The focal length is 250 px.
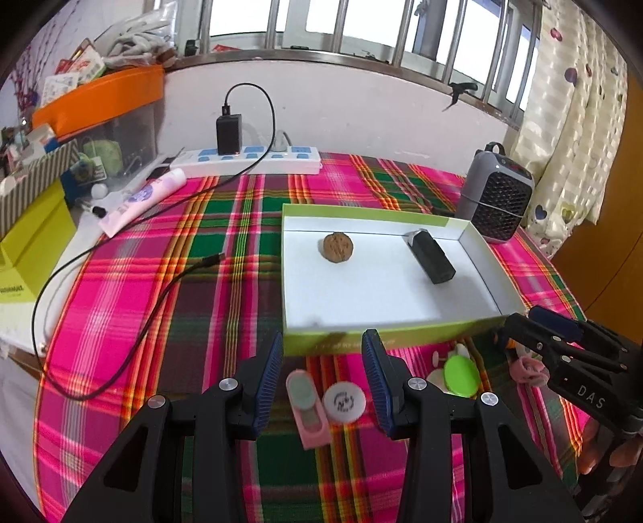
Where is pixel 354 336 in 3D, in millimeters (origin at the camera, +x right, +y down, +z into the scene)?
(21, 41, 157)

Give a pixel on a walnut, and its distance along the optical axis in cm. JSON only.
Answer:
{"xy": [338, 247], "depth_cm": 22.9}

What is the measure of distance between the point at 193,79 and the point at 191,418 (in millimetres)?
576

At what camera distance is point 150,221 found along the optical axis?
10.10 inches

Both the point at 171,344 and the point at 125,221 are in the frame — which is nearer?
the point at 171,344

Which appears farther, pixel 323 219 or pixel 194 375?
pixel 323 219

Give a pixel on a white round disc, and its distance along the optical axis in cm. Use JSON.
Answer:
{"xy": [344, 402], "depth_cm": 13.6}

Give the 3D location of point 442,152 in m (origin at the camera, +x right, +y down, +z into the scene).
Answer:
(0.319, -0.318, 0.540)

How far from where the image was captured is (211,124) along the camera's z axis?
16.93 inches

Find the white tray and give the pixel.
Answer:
(386, 334)

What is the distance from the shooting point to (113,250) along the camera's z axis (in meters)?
0.214

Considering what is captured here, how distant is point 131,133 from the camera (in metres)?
0.295

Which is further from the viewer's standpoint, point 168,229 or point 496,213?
point 496,213

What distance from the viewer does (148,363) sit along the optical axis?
147mm

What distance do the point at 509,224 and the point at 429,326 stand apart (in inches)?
10.17

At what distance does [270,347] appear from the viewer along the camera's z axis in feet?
0.328

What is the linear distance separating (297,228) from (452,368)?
202mm

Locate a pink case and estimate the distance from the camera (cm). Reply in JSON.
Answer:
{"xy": [308, 408], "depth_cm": 12.9}

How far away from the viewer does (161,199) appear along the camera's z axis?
0.286m

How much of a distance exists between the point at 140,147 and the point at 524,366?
66.9cm

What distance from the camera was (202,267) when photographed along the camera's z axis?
0.703 feet

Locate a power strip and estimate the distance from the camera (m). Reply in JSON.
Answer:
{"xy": [249, 158], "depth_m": 0.350}

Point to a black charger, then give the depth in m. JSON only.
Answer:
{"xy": [228, 133], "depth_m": 0.326}
